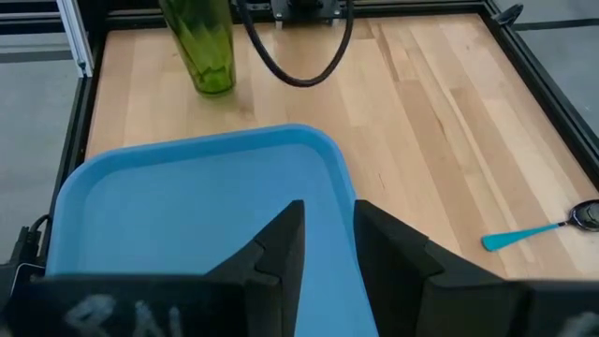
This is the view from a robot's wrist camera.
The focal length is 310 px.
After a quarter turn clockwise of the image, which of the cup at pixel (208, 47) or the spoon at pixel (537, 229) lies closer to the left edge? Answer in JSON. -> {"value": "the spoon"}
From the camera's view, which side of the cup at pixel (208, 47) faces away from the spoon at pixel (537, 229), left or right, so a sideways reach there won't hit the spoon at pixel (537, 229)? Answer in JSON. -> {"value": "left"}
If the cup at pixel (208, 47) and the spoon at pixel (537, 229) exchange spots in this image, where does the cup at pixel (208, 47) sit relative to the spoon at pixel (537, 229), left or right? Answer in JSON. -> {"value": "right"}
